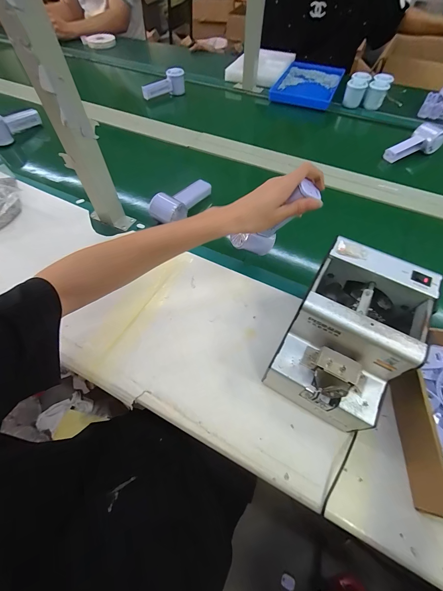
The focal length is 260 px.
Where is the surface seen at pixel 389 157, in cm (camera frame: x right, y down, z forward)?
(43.8, -35.9, 68.2)

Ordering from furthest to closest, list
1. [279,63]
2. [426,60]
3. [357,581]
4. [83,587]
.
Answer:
[426,60] > [279,63] > [357,581] > [83,587]

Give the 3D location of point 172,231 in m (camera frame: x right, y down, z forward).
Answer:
(-0.064, -0.084, 0.341)

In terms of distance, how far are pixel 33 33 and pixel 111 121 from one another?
0.564 metres

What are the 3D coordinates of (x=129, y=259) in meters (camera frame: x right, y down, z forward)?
(-0.117, -0.046, 0.333)

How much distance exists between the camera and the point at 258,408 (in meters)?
0.358

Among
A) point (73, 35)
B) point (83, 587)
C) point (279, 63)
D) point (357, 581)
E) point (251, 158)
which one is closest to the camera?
point (83, 587)

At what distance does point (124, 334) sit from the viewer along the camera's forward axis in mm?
421

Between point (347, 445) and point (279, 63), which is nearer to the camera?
point (347, 445)

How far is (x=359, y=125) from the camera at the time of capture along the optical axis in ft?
2.879

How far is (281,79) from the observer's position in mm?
933

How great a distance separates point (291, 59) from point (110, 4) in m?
0.917

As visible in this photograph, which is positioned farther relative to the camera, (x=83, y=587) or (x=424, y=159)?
(x=424, y=159)

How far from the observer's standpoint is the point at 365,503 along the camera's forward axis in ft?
1.006

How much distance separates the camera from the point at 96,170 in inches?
18.38

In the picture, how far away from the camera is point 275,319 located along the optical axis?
419mm

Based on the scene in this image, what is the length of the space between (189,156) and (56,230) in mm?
402

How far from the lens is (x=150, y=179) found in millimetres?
753

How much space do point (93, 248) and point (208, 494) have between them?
15.84 inches

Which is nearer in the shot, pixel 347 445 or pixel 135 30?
pixel 347 445

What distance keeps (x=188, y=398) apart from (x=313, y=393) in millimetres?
170

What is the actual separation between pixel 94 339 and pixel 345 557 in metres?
1.061

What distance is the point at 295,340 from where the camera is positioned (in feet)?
1.070
